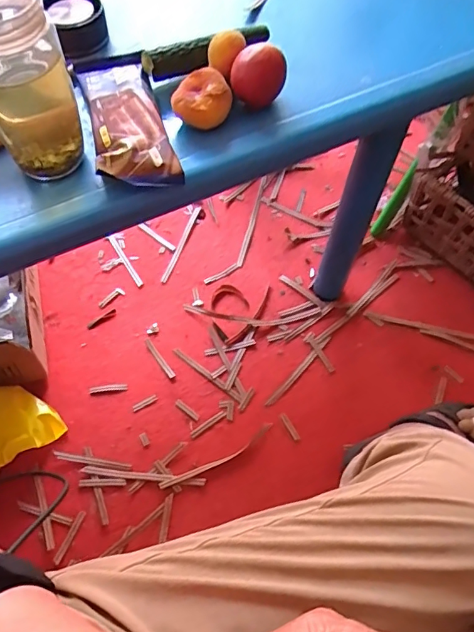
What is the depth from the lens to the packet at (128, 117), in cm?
47.6
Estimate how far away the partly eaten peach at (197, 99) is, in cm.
47.2
